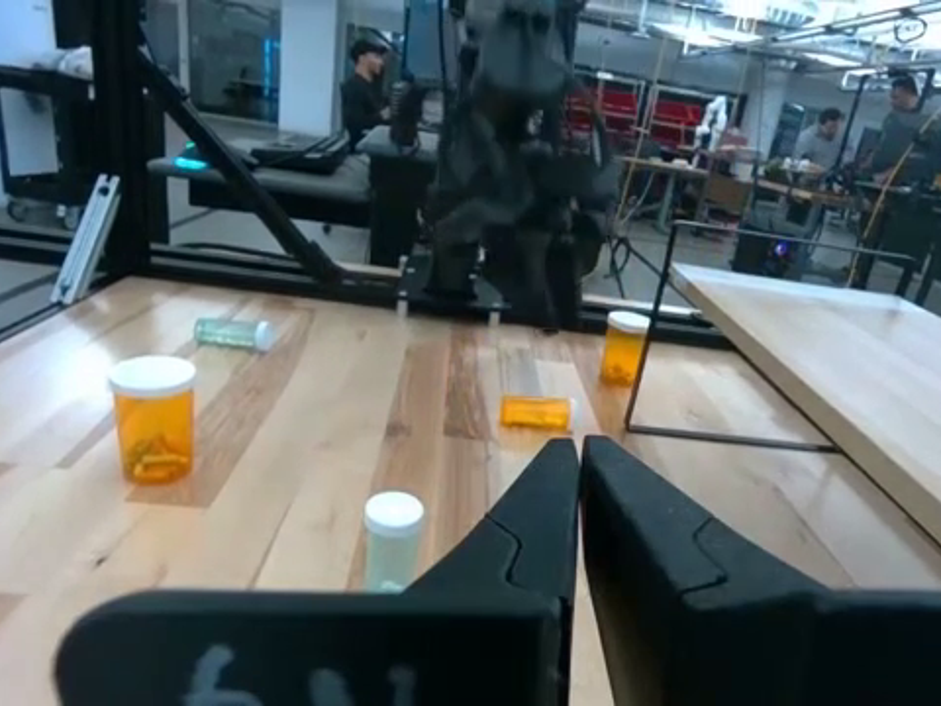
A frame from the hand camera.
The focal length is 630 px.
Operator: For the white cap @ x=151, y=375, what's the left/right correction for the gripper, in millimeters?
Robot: 224 mm left.
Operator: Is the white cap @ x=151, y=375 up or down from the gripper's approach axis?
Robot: Down.
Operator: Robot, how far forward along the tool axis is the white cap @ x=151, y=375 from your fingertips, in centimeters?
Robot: About 23.9 cm.
